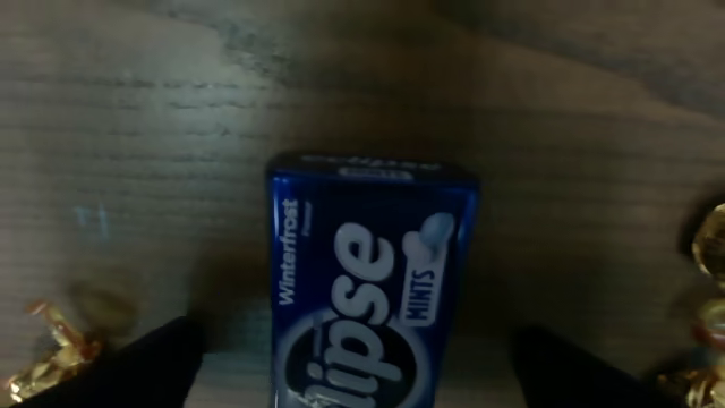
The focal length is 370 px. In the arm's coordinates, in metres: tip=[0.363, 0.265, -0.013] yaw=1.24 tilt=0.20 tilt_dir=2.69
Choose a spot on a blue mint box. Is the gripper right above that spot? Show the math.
Blue mint box: at (368, 306)
Going straight down, the gripper lands at: (361, 321)
Gap right in the image: about 0.001 m
Gap up in the image: about 0.019 m
Image right, in the arm's axes = (cos(yaw), sin(yaw)) = (cos(1.24), sin(1.24)) = (0.325, 0.946)
Image up, in the arm's axes = (-sin(yaw), cos(yaw)) = (-0.946, 0.325)
Move = gap right * image right + gap up * image up = 0.001 * (0.325, 0.946) + 0.019 * (-0.946, 0.325) = (-0.018, 0.007) m
New position = tip + move = (0.363, 0.265) + (-0.018, 0.007) = (0.345, 0.272) m
Distance to move = sqrt((-0.018)^2 + 0.007^2) = 0.019 m
Lined up (within 0.02 m)? 0.019 < 0.02, so yes
